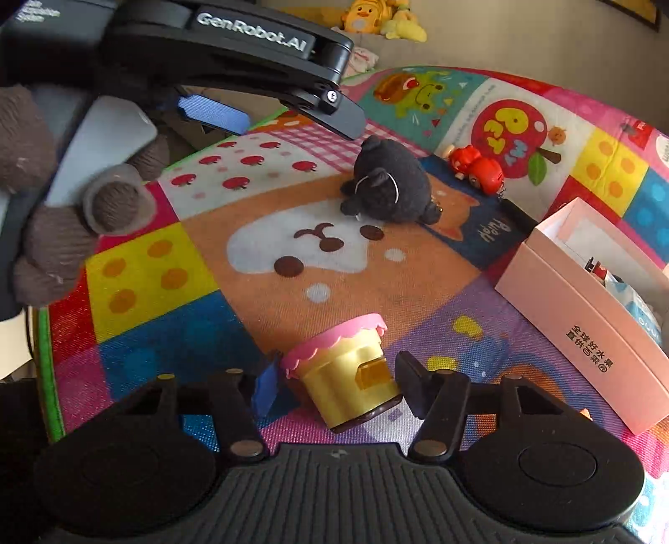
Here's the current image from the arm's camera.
(1) Is the spot at (418, 279) or the spot at (559, 142) the nearer one?
(A) the spot at (418, 279)
(B) the spot at (559, 142)
Solution: A
(2) What is the distance between the camera and the spot at (493, 424)?
(A) 256 mm
(B) 158 mm
Solution: B
(3) I want to know how far the spot at (493, 424) is from the spot at (416, 337).
(A) 78 mm
(B) 44 mm
Solution: A
(4) The spot at (325, 195) is how far from the camera?
(A) 148 mm
(B) 316 mm
(C) 672 mm
(D) 1430 mm
Solution: B
(5) Work out how far the spot at (416, 337) is from the camera's viewpoint.
(A) 202 mm
(B) 108 mm
(C) 58 mm
Solution: A
(6) Which has the lower depth value, the spot at (101, 379) or the spot at (218, 390)?
(A) the spot at (218, 390)
(B) the spot at (101, 379)
Solution: A
(7) Quick check: how far is the spot at (559, 142) from the spot at (325, 195)?
(A) 347 mm
(B) 1493 mm
(C) 720 mm
Solution: A
